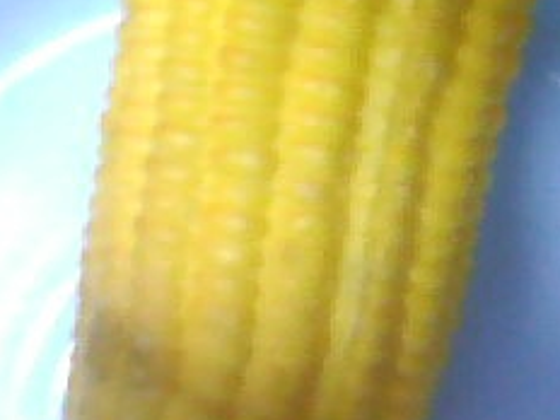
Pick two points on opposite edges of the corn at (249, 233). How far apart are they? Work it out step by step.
Physical size ~ 4.7 cm
Opposite edges: (93, 210), (468, 267)
Apparent size = sqrt((468 - 93)**2 + (267 - 210)**2) = 379 px
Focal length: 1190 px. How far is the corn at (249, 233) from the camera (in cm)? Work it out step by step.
Distance = focal length * physical size / apparent size = 1190 * 4.7 / 379 = 14.8 cm
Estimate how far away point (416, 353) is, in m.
0.145
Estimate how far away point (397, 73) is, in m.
0.135
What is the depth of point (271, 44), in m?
0.136
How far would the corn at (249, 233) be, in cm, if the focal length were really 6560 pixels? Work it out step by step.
Distance = focal length * physical size / apparent size = 6560 * 4.7 / 379 = 81.4 cm
